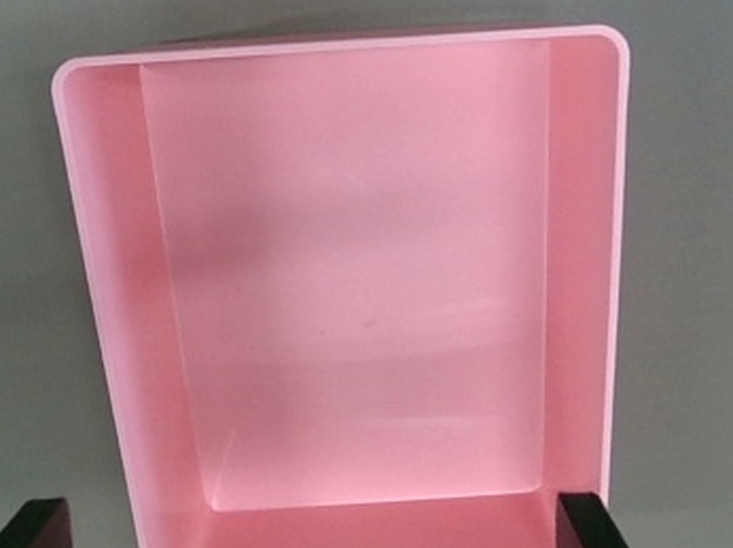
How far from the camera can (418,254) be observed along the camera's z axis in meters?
0.473

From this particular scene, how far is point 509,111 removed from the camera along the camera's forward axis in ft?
1.442

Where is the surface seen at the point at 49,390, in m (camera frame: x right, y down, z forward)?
(-0.193, 0.071, 0.506)

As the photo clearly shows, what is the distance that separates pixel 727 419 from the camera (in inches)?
20.58

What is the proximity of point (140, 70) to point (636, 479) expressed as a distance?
397mm

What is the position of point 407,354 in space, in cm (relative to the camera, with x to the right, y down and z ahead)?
(2.5, 4.8, 50.0)

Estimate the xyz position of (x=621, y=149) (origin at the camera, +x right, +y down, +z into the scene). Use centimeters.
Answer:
(11.0, -5.4, 35.0)

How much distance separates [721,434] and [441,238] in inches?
8.96

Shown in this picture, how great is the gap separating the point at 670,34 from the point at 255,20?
21.9 cm

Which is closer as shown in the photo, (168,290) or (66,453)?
(168,290)

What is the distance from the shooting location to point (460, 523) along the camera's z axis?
20.75 inches

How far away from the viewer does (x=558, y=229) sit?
1.471ft

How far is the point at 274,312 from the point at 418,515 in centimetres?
16.4

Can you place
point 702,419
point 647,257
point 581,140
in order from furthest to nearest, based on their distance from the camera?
1. point 702,419
2. point 647,257
3. point 581,140

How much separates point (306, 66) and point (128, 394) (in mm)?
190

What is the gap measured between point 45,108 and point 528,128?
0.262 metres

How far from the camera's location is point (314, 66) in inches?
16.85

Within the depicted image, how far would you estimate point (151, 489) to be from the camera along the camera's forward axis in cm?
44.4

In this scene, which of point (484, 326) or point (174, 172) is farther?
point (484, 326)

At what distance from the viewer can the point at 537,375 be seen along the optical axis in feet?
1.665

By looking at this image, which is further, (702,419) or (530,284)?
(702,419)

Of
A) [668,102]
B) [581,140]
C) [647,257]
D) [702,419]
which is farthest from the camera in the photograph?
[702,419]

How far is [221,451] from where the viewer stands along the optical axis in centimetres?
52.7
